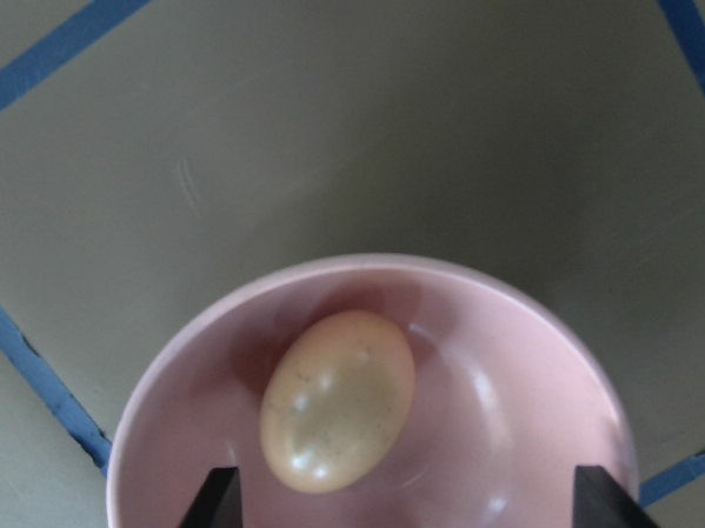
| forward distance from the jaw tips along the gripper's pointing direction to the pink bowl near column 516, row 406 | 1.2 cm |
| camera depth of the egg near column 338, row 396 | 15.7 cm |
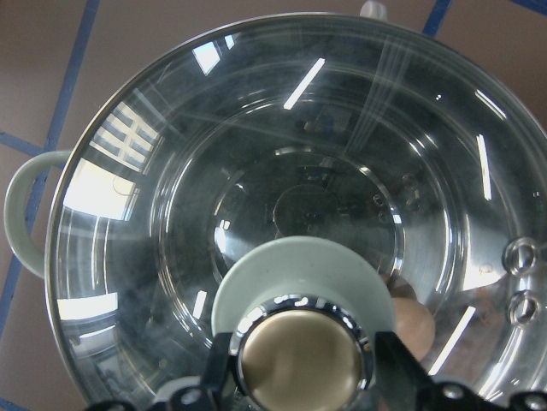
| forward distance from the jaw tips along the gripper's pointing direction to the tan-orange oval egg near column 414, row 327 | 8.3 cm |
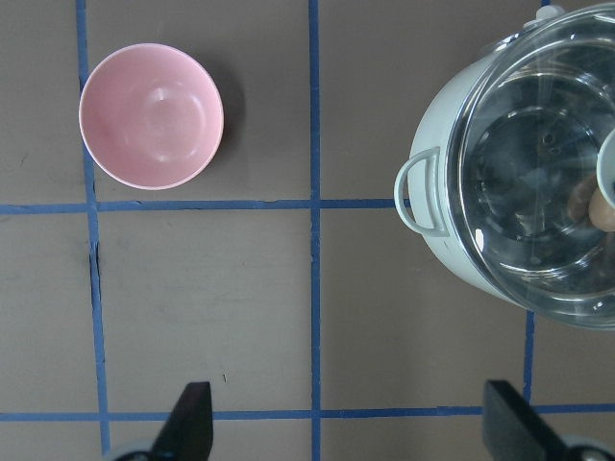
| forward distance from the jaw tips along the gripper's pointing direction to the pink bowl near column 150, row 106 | 31.6 cm |
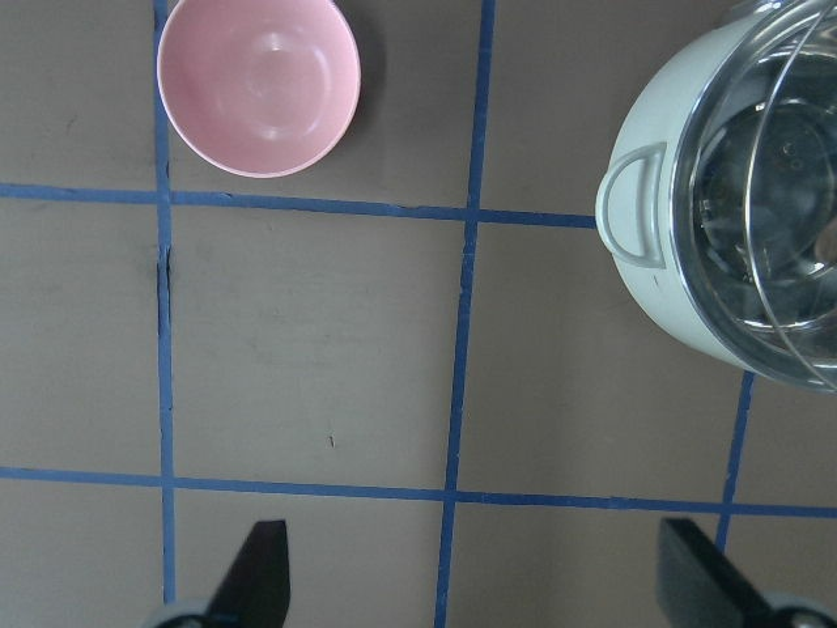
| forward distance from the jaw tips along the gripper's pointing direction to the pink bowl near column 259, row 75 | 30.8 cm |
